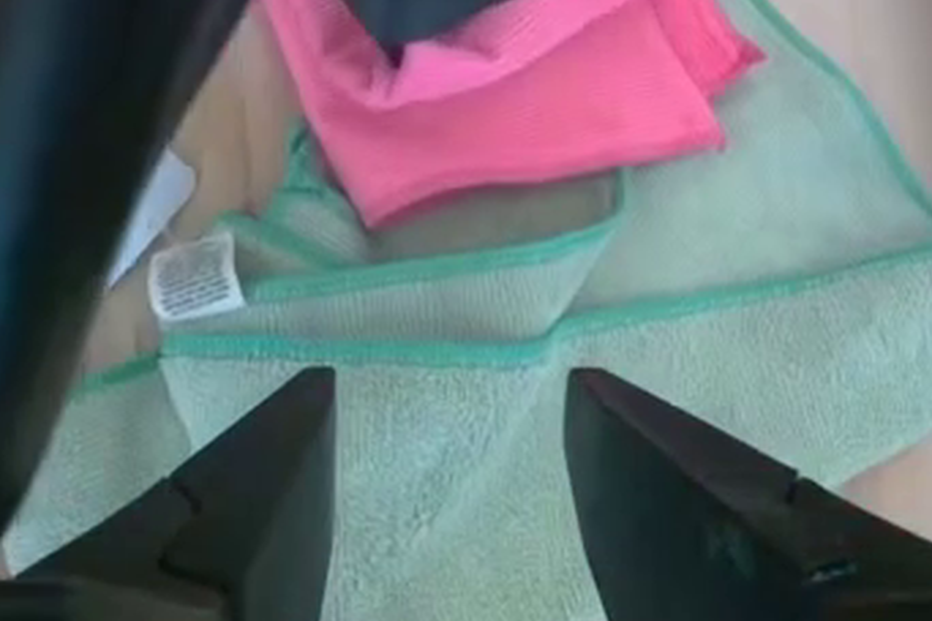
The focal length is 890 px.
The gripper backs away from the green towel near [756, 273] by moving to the left.
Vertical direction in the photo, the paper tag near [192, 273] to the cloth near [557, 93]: up.
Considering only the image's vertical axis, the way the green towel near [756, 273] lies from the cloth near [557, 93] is down.
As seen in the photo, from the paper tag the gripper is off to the right.
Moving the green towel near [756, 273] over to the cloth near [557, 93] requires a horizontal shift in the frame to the left.
